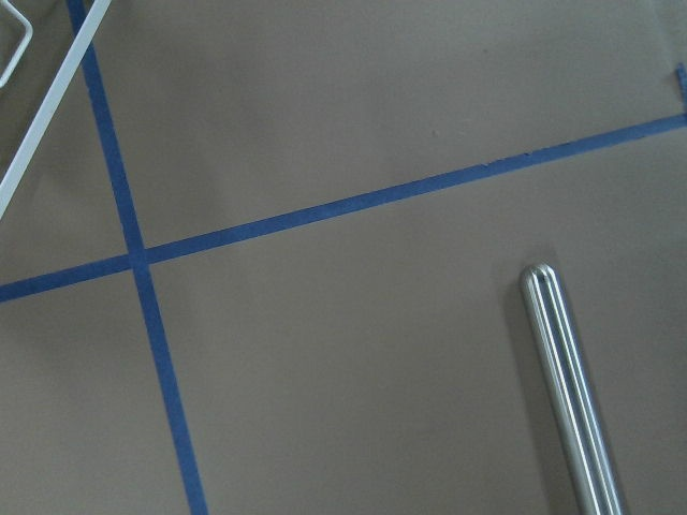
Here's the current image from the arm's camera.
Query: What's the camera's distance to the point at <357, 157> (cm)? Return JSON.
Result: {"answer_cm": 33.3}
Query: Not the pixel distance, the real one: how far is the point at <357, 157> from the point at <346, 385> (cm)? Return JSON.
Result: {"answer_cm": 15.0}
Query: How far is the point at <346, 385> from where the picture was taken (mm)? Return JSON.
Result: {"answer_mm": 319}
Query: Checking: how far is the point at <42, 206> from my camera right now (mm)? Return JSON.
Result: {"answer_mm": 306}
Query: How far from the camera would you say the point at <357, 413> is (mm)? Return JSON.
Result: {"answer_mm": 319}
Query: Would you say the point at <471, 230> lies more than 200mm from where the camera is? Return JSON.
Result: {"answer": true}
